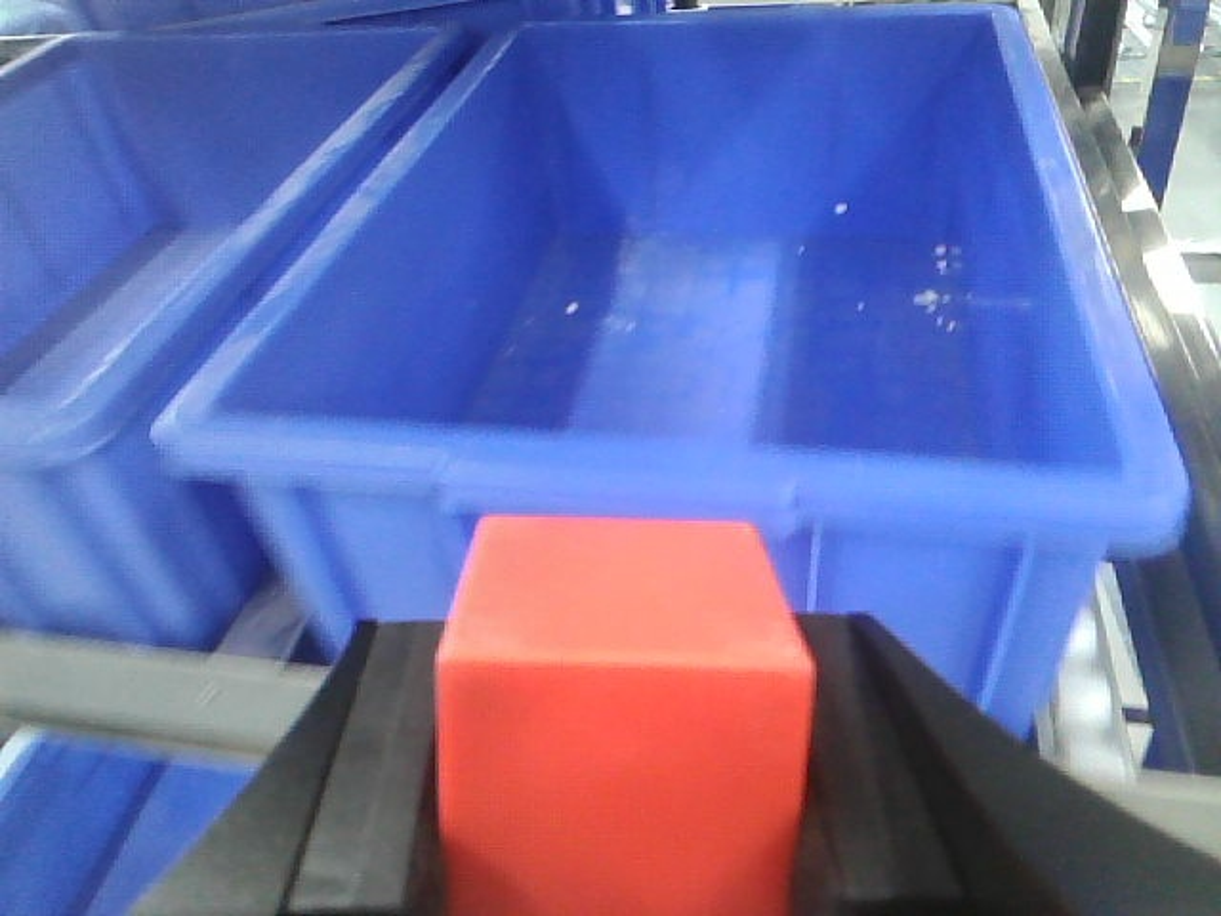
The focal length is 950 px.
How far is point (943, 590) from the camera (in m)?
0.336
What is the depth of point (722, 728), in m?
0.076
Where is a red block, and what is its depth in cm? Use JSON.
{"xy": [624, 666], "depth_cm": 7.5}
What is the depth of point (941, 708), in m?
0.082
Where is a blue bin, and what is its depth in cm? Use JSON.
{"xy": [680, 266], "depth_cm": 73.4}
